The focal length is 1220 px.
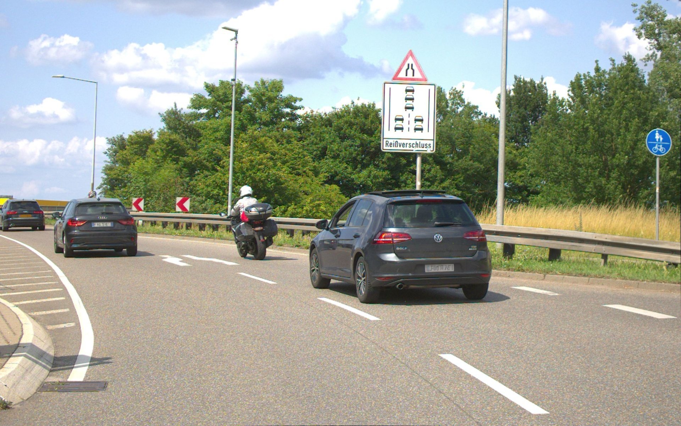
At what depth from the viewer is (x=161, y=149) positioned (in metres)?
70.1

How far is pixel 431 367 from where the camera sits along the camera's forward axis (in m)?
10.6

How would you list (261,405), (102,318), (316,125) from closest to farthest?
(261,405), (102,318), (316,125)

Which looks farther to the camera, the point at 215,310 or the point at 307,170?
the point at 307,170

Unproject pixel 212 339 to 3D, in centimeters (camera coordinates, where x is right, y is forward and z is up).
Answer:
(-130, 1257, -134)

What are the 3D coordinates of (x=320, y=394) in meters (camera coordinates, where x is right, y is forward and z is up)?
(-0.13, 9.14, -1.39)

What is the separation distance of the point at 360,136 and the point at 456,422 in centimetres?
6184

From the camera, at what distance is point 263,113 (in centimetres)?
7262

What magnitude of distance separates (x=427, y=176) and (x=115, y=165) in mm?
18679

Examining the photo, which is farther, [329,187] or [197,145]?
[197,145]

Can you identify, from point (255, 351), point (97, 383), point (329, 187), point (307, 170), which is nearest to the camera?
point (97, 383)

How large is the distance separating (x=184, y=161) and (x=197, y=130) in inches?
407

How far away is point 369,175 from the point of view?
6851 centimetres

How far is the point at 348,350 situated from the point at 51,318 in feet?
15.6

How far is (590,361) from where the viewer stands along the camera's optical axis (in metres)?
10.9

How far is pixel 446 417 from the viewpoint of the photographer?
8.29 metres

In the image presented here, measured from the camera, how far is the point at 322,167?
68.6m

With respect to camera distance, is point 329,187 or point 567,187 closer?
point 329,187

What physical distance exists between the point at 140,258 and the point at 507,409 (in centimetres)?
1973

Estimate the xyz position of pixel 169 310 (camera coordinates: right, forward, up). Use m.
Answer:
(-2.17, 15.63, -1.30)

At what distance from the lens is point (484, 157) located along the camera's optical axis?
78.0 meters

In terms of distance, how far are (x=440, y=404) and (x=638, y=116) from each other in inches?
2496

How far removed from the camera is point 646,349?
1170 cm
